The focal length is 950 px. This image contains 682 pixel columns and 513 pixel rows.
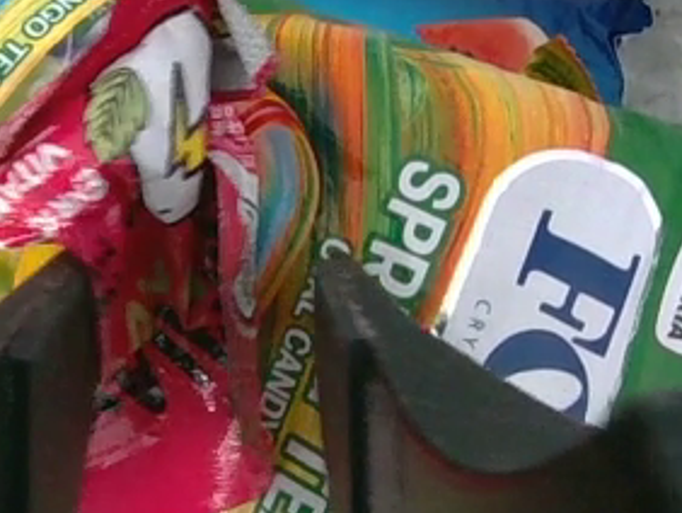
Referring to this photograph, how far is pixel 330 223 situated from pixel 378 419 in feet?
0.225

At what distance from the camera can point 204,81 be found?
0.143 m

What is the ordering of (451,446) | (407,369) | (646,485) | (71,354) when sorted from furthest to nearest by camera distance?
(71,354)
(407,369)
(451,446)
(646,485)

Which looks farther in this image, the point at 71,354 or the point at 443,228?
the point at 443,228

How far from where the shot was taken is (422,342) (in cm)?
10.5

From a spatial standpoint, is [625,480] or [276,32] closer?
[625,480]

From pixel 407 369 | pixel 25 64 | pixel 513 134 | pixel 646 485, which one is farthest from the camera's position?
pixel 513 134

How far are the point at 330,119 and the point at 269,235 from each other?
0.023 meters

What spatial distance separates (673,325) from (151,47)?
10.1cm

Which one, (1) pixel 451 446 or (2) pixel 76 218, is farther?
(2) pixel 76 218

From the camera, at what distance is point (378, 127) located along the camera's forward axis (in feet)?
0.529

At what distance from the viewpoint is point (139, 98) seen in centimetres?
13.6

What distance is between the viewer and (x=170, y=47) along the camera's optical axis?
0.459ft

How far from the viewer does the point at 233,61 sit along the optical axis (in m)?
0.151

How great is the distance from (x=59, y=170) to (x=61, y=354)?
3.2cm

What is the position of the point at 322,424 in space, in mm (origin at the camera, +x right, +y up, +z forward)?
(-3, -24, 143)

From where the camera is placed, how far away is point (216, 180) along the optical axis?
14.6 centimetres

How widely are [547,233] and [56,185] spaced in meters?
0.081

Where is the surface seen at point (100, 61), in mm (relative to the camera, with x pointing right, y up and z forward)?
(-36, 29, 139)

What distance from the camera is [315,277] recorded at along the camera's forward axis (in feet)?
0.481

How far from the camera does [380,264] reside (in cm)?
15.7

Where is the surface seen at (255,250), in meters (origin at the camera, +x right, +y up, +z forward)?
(-0.014, 0.001, 0.149)

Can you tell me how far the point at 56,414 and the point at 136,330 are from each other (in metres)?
0.033
